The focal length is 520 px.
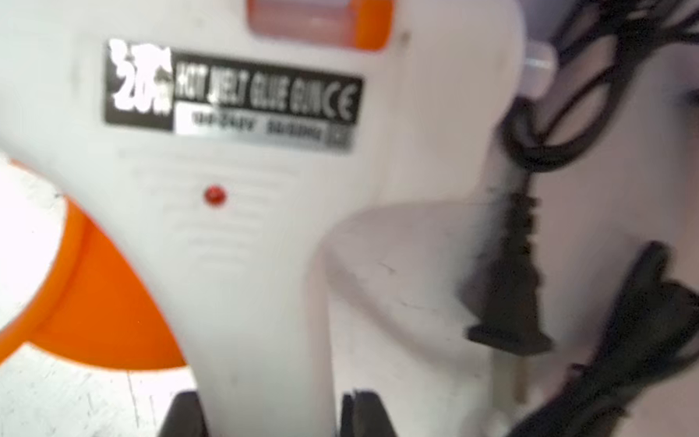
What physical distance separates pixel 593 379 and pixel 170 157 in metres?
0.162

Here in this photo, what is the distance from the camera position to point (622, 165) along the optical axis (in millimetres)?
183

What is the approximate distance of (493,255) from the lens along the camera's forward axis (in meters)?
0.179

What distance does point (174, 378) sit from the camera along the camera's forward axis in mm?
158

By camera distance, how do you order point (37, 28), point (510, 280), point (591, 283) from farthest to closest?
point (591, 283) → point (510, 280) → point (37, 28)

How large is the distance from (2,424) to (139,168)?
0.129m

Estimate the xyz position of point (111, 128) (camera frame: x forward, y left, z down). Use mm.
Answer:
(56, 27, -10)

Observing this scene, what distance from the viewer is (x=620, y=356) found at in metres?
0.181

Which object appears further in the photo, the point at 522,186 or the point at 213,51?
the point at 522,186

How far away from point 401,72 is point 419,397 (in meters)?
0.142

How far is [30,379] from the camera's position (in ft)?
0.478

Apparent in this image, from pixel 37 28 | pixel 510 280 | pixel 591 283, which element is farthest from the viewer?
pixel 591 283

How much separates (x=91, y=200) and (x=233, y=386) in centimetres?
2.9

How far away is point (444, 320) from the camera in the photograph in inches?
7.12

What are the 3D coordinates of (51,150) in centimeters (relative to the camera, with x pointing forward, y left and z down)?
(5.6, 3.4, -0.7)

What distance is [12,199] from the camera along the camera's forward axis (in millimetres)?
130

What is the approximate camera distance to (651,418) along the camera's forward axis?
21.7 centimetres

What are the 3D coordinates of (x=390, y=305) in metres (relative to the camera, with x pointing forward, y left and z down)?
(0.174, -0.011, 0.024)

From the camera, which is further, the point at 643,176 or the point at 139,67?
the point at 643,176

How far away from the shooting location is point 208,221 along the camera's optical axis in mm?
62

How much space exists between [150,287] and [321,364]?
2.4 cm

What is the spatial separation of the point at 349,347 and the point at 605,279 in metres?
0.091

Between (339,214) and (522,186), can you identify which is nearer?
(339,214)
